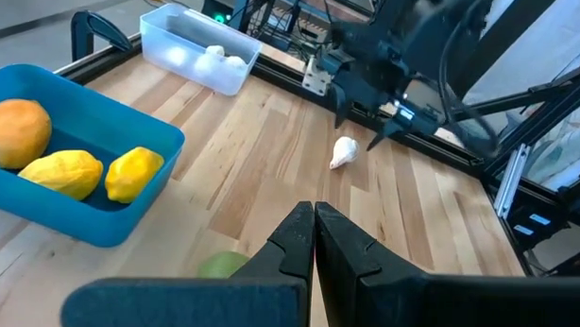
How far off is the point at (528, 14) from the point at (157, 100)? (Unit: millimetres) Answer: 3837
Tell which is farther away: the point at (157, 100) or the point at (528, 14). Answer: point at (528, 14)
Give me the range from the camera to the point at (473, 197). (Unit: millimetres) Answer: 603
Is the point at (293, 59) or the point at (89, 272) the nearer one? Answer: point at (89, 272)
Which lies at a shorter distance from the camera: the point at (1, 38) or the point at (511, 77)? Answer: point at (1, 38)
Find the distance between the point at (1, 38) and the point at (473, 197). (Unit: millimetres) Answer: 2408
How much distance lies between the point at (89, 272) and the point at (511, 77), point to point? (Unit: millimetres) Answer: 3583
